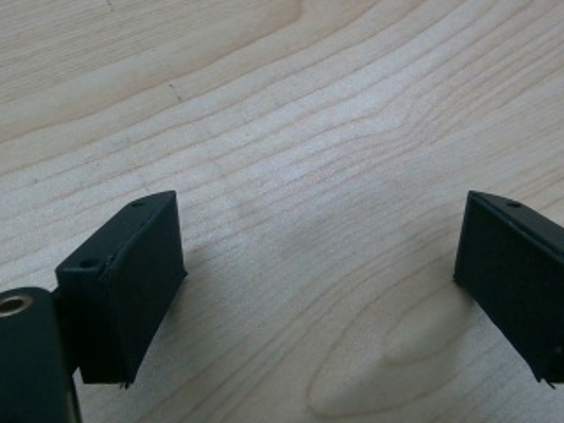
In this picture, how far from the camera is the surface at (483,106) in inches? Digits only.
4.9

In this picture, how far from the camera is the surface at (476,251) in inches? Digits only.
3.2

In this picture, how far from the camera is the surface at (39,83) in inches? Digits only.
5.2

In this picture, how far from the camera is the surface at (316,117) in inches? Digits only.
4.9

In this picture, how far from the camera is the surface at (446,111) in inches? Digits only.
4.9

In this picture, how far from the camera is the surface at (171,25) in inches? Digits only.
5.7

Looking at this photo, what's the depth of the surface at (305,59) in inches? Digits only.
5.3

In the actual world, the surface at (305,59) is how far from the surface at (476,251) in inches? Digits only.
3.5

